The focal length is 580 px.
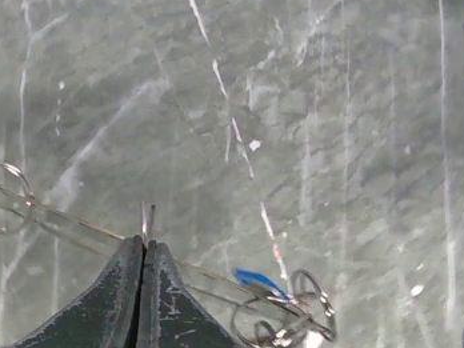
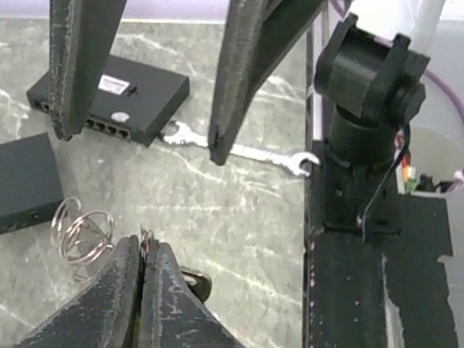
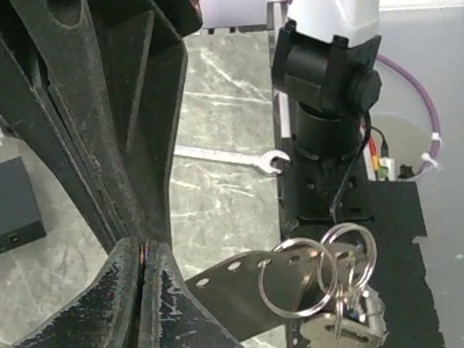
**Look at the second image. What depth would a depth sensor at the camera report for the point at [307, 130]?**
0.633 meters.

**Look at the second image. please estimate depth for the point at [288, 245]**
0.530 meters.

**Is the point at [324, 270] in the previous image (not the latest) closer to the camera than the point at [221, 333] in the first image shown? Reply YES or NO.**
NO.

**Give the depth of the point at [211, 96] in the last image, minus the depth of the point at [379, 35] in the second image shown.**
0.206 meters.

